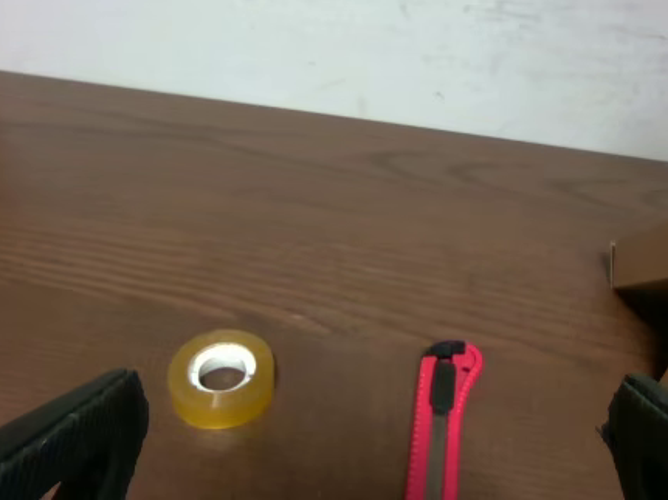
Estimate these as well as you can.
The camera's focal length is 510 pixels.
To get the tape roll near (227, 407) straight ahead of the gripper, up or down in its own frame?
Go down.
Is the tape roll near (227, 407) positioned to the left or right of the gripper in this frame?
For the tape roll near (227, 407), it's left.
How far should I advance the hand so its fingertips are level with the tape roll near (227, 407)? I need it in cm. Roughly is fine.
About 12 cm, forward only.
